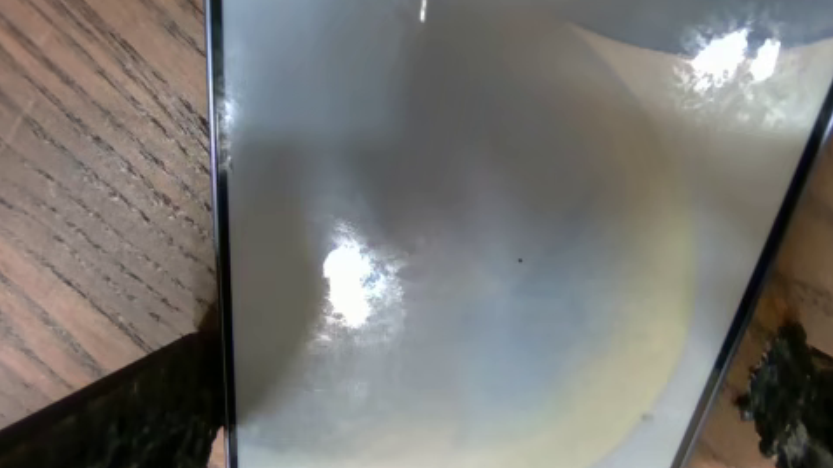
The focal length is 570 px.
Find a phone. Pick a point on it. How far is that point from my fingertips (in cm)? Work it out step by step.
Where the fingertips would meet: pixel (495, 367), depth: about 9.5 cm
Phone: pixel (540, 35), depth: about 6.8 cm
Ahead = object depth - fingertip depth = 6.8 - 9.5 = -2.7 cm
Right of the fingertips: about 0.6 cm
Down from the fingertips: about -4.9 cm
Straight-line distance = sqrt(ahead^2 + right^2 + down^2) = sqrt((-2.7)^2 + 0.6^2 + (-4.9)^2) = 5.6 cm
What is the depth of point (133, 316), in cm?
9.3
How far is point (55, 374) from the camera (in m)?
0.099
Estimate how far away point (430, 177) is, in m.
0.077
